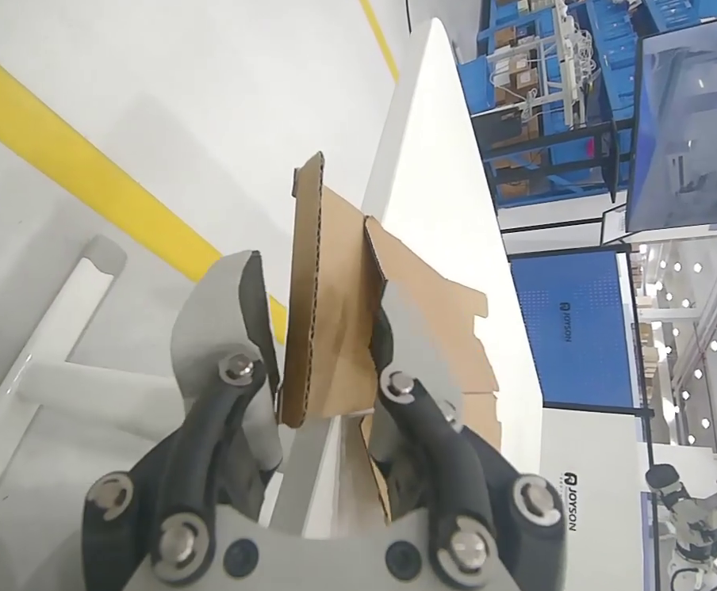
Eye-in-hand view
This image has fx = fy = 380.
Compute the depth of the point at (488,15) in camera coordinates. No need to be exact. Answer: The distance from the camera to the point at (488,15) is 4.17 metres.
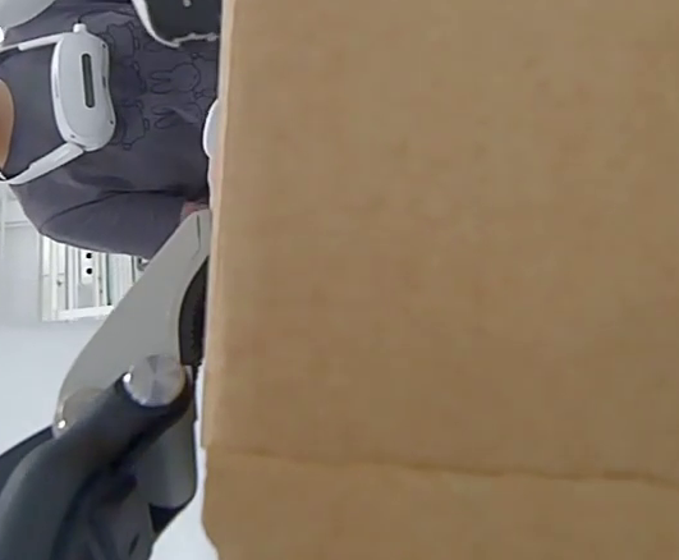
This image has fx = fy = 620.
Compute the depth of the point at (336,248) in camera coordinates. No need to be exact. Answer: The distance from the camera to the point at (336,248) is 0.07 metres.
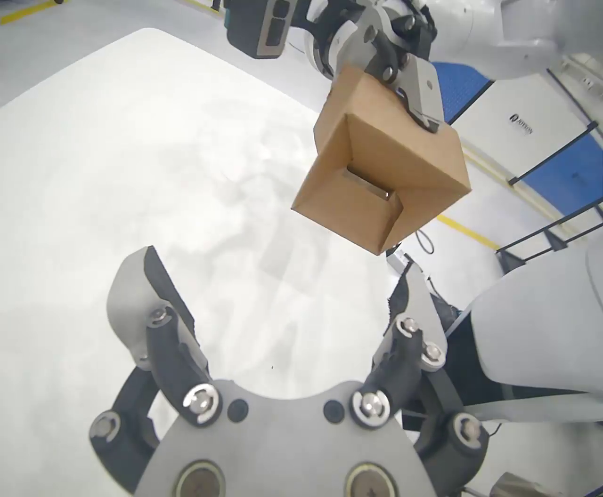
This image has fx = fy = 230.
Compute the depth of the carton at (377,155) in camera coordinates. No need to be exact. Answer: The distance from the camera to the carton at (377,155) is 0.13 metres.
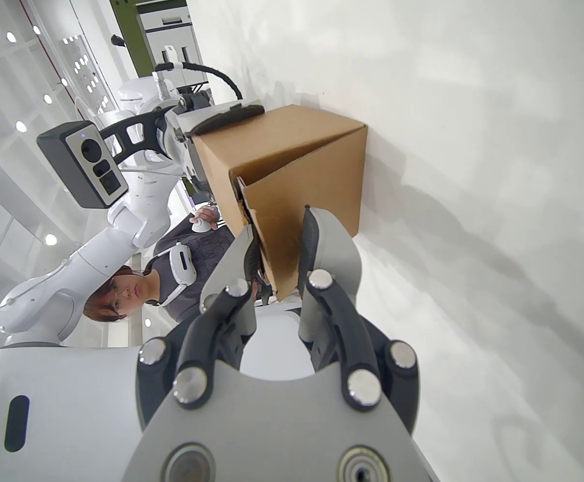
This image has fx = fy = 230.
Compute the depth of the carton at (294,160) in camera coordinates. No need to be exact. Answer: The distance from the camera to the carton at (294,160) is 0.11 metres.
